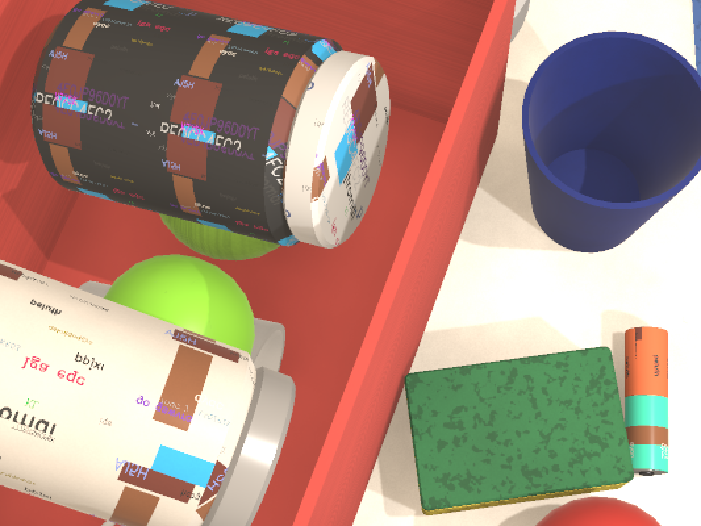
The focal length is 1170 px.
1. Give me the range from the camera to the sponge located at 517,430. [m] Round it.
0.54 m.
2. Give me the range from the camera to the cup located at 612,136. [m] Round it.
0.60 m.
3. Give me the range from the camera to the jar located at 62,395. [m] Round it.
0.39 m.
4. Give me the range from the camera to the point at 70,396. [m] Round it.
0.39 m.
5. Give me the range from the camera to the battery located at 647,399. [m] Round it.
0.56 m.
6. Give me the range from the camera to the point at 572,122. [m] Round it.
0.59 m.
